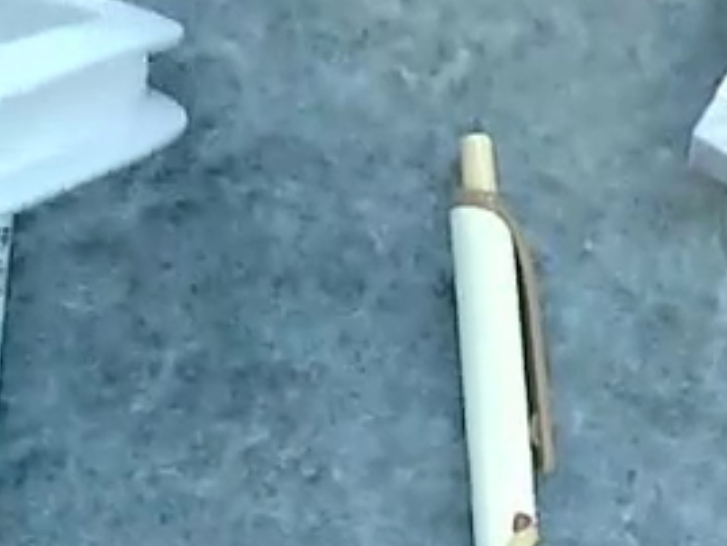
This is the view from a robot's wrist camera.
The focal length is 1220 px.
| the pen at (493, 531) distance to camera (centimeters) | 19.2 |
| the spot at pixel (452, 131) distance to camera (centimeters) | 21.8 |
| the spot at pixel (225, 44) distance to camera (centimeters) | 22.8 |
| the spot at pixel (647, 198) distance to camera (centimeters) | 21.0 |
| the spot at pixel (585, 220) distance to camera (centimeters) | 21.0 |
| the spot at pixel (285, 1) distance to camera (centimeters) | 22.8 |
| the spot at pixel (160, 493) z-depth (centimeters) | 21.1 |
